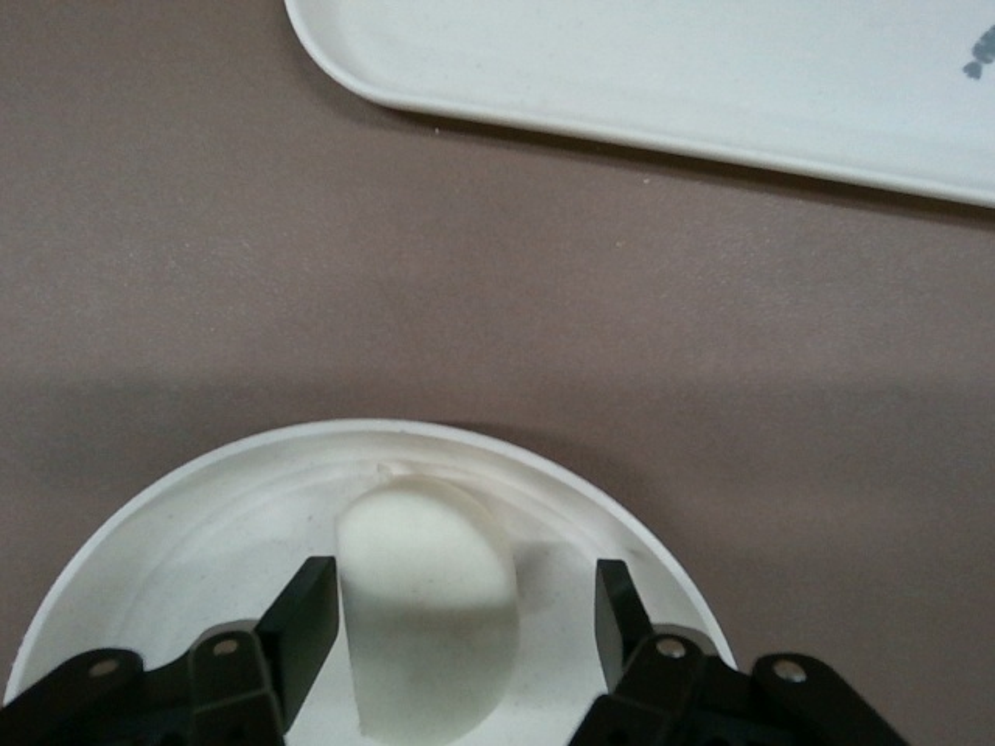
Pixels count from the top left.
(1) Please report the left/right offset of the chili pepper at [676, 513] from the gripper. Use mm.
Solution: not in frame
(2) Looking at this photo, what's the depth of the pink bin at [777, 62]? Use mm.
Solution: not in the image
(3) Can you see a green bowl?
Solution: no
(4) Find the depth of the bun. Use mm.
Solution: roughly 136 millimetres
